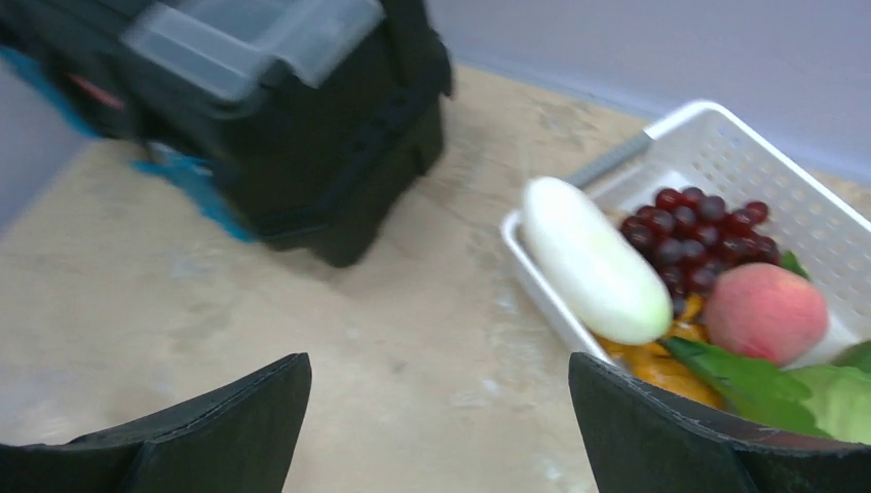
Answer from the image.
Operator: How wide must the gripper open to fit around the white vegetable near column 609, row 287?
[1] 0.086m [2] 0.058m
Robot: 2
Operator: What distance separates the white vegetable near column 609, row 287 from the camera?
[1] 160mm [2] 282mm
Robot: 2
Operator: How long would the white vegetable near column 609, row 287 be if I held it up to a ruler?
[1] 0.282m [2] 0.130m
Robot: 2
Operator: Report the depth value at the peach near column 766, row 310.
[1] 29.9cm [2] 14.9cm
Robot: 1
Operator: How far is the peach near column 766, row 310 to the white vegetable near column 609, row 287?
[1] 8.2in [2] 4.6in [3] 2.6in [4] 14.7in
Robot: 2
